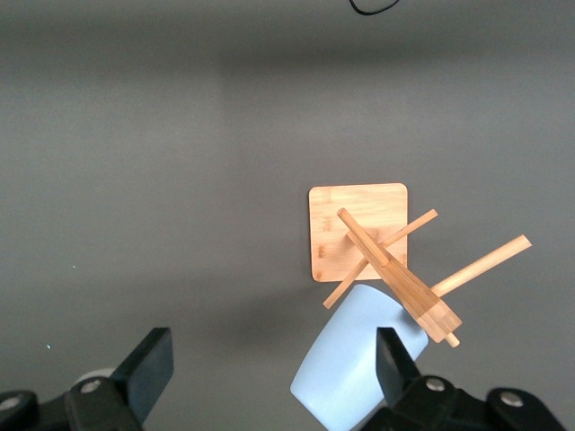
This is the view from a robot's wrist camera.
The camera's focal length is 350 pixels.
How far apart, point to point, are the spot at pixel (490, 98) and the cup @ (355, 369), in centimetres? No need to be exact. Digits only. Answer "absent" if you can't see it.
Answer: 52
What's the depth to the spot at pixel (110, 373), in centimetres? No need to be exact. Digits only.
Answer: 62
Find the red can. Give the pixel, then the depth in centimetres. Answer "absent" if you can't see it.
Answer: absent
